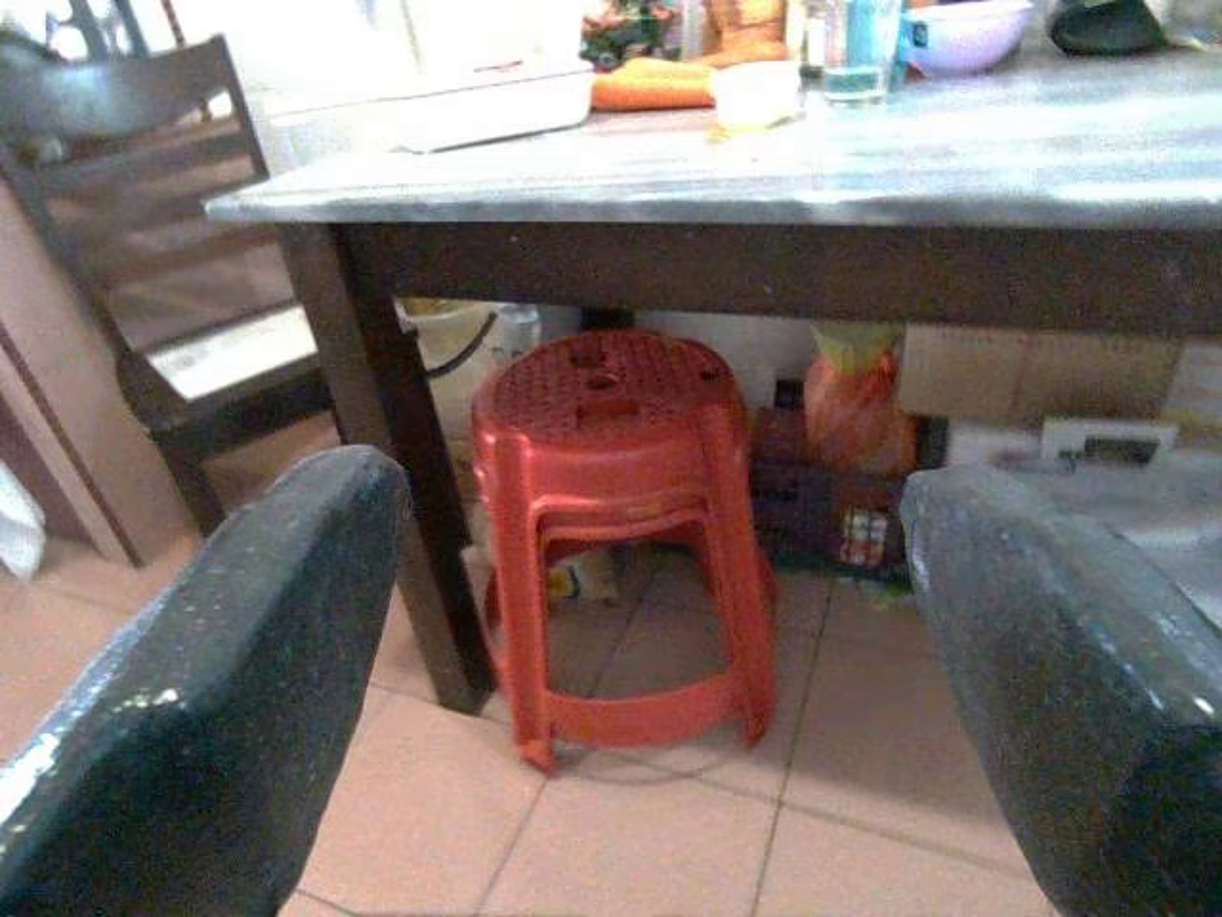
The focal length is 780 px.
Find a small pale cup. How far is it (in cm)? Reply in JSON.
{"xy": [757, 90], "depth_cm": 67.6}
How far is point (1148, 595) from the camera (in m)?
0.066
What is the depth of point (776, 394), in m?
1.215
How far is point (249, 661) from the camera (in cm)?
6.0
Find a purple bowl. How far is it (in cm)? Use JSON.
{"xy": [976, 29], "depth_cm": 79.6}
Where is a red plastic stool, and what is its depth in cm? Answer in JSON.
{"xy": [623, 516], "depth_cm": 76.4}
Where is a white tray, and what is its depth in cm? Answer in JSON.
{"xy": [489, 100], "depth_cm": 75.7}
